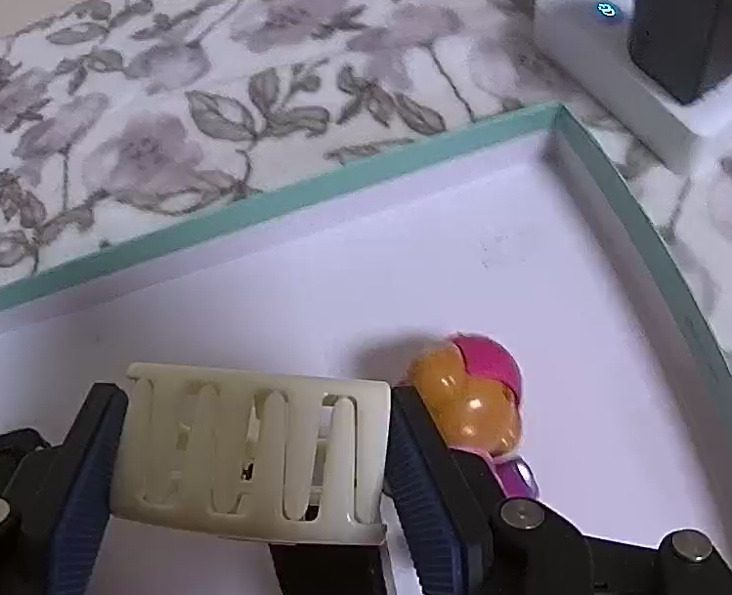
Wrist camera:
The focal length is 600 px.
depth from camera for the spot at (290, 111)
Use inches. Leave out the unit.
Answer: 11.6
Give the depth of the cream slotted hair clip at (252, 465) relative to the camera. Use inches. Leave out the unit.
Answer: 4.2
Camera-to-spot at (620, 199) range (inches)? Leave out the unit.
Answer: 8.4
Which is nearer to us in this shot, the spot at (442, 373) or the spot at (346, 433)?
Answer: spot at (346, 433)
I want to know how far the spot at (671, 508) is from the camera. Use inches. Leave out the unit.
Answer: 7.0
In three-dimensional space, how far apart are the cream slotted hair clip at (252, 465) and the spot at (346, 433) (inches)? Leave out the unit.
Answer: 0.7
